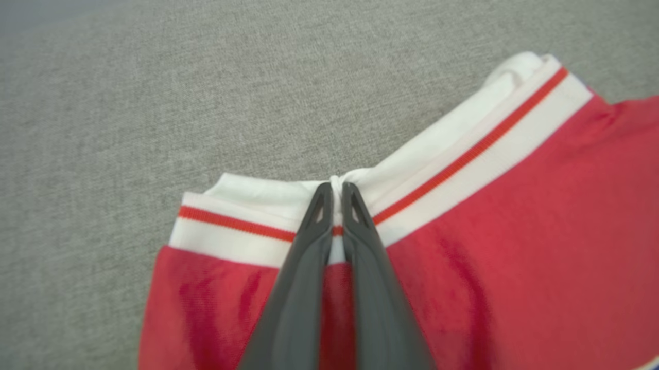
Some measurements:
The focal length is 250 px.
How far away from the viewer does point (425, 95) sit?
10.8cm
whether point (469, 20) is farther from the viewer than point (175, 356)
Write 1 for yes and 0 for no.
1
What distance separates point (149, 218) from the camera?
8.9cm
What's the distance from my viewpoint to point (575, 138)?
10.1cm
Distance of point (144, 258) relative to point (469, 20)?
17.9cm
